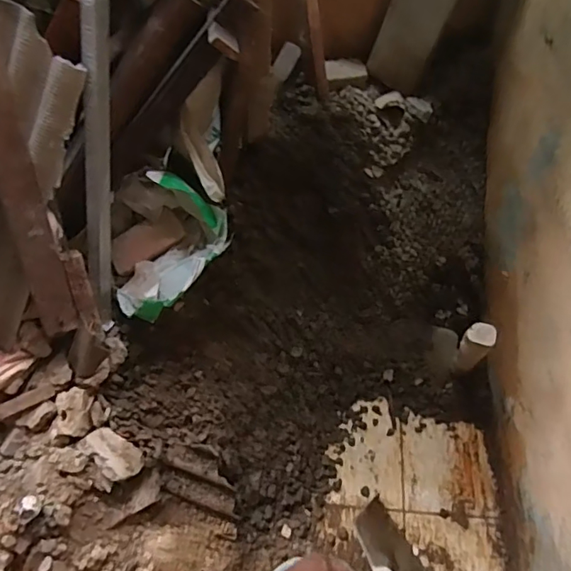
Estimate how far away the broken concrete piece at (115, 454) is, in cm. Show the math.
Opposite edges: (93, 430), (133, 476)
Real span: about 14.1 cm
Span in pixels = sqrt((133 - 93)^2 + (476 - 430)^2) = 61 px
Focal length: about 500 px
Distance from the camera = focal length * real span / span in pixels = 500 * 14.1 / 61 = 115.6 cm
